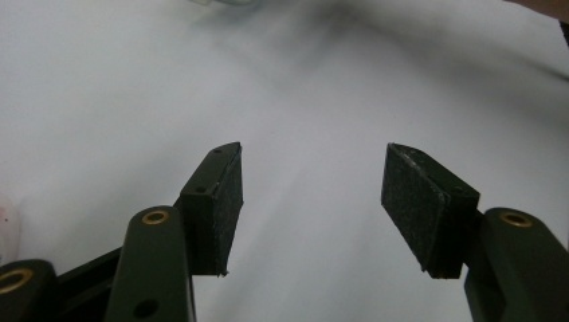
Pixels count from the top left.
the spot at pixel (545, 99) depth from viewpoint - 0.282 meters
the spot at pixel (501, 114) depth estimate - 0.260 meters
line length the spot at pixel (200, 71) to the spot at pixel (321, 130) - 0.100 meters
farther object (the spot at pixel (199, 283) | the spot at pixel (321, 130)) - The spot at pixel (321, 130)
nearer of the spot at pixel (477, 226) and the spot at pixel (517, 176) - The spot at pixel (477, 226)
the spot at pixel (545, 99) to the spot at pixel (501, 114) dist - 0.065 meters
est. distance the spot at pixel (477, 226) to the spot at pixel (199, 283) - 0.134 meters
